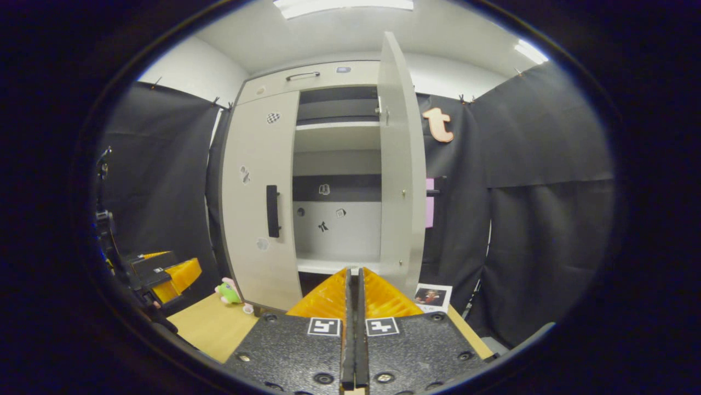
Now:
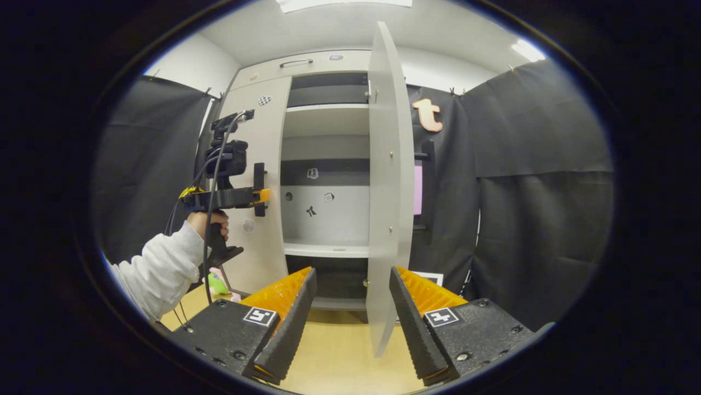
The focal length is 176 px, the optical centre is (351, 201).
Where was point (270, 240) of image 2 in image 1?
[283, 258]
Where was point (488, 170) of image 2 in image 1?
[499, 181]
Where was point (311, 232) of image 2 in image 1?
[323, 247]
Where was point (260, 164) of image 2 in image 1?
[273, 186]
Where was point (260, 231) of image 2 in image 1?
[273, 249]
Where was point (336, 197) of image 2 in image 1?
[348, 213]
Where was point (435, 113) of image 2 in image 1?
[445, 122]
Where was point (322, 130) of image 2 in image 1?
[333, 146]
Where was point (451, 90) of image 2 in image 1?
[460, 97]
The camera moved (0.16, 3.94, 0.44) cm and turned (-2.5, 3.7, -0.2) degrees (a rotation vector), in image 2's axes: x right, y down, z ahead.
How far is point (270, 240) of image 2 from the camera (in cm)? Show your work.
In image 1: (283, 258)
Lens distortion: too large to triangulate
Depth by eye ~ 43.9 cm
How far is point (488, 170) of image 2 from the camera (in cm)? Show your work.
In image 1: (499, 181)
Lens distortion: too large to triangulate
Depth by eye ~ 80.5 cm
